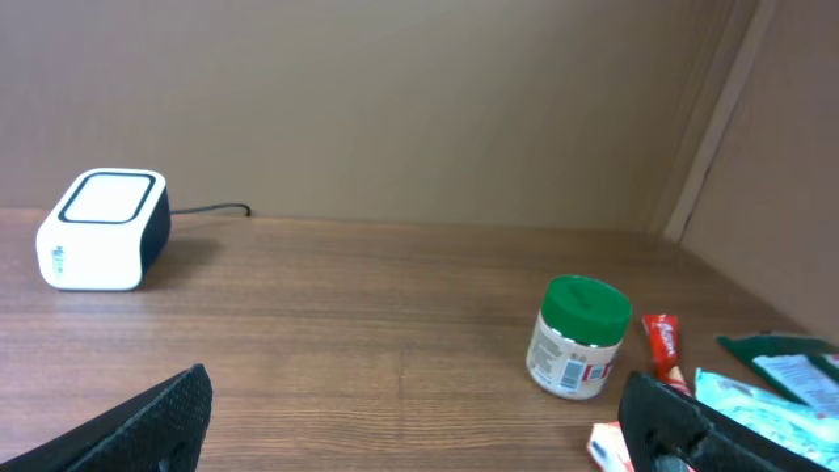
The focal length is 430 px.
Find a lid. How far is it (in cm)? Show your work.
Position in the image: (586, 310)
Endpoints: (545, 295), (627, 326)
Size in the image = √((627 − 545)² + (326 − 295)²) = 88 px
Physical size ≈ 6.5 cm
Distance from the camera = focal length × physical size ÷ size in the image = 430 × 6.5 ÷ 88 = 31.8 cm
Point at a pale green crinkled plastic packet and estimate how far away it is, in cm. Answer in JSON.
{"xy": [802, 428], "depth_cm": 32.3}
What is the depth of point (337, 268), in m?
0.503
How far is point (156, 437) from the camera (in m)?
0.076
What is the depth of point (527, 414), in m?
0.336
